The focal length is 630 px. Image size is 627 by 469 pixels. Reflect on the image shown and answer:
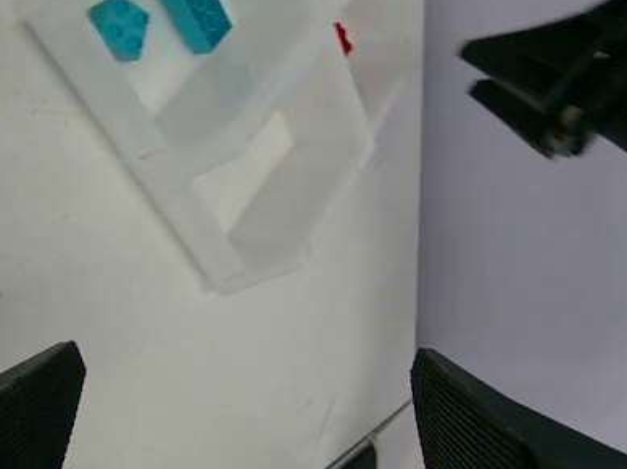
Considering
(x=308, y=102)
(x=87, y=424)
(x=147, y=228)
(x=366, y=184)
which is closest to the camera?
(x=87, y=424)

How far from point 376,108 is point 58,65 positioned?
28.5cm

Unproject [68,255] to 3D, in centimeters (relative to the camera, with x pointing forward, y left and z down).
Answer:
(39.3, 15.6, 1.3)

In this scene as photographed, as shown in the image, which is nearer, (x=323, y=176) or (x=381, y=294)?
(x=323, y=176)

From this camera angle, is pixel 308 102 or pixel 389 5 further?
pixel 389 5

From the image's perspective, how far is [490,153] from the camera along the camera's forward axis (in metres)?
0.829

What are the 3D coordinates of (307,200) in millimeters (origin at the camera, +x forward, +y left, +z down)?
(520, 6, -27)

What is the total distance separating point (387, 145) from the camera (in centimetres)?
76.0

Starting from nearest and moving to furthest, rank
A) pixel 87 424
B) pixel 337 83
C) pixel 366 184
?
1. pixel 87 424
2. pixel 337 83
3. pixel 366 184

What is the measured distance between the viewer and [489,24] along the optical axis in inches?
31.70

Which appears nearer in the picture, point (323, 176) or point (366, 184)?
point (323, 176)

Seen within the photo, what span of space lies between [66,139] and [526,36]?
0.305 meters

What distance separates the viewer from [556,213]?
2.626ft

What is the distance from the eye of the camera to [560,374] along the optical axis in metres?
0.832

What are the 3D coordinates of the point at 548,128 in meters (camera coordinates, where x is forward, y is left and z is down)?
(0.471, -0.168, -0.076)

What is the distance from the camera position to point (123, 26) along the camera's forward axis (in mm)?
389

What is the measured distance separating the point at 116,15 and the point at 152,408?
0.909 ft

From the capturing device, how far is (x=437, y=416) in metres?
0.126

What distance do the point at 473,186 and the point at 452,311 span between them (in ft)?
0.585

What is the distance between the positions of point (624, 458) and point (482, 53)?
0.396 m

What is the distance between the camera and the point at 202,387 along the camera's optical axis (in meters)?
0.511

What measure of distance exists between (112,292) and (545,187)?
0.575 meters

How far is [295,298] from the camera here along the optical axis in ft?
2.036
